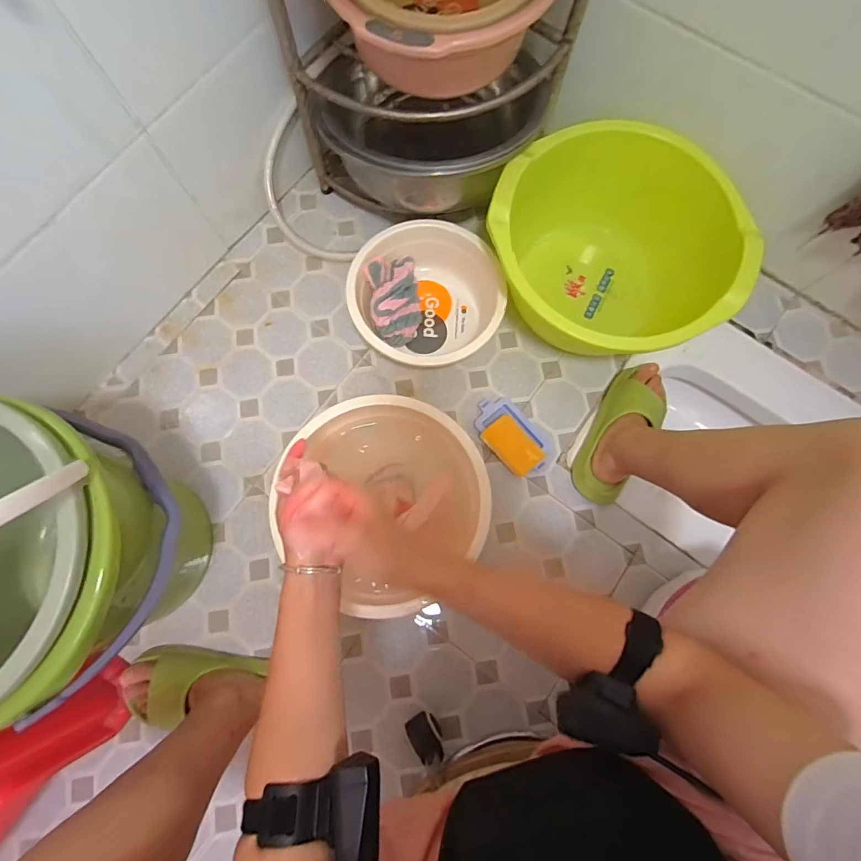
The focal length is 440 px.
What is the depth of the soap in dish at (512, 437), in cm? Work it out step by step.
Edges: (480, 403), (542, 468)
True size ≈ 15.7 cm
Apparent size = sqrt((542 - 480)^2 + (468 - 403)^2) = 90 px
Depth = focal length * true size / apparent size = 440 * 15.7 / 90 = 76.8 cm
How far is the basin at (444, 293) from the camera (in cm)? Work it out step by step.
Edges: (345, 293), (507, 293)
True size ≈ 28.9 cm
Apparent size = 507 - 345 = 162 px
Depth = focal length * true size / apparent size = 440 * 28.9 / 162 = 78.5 cm
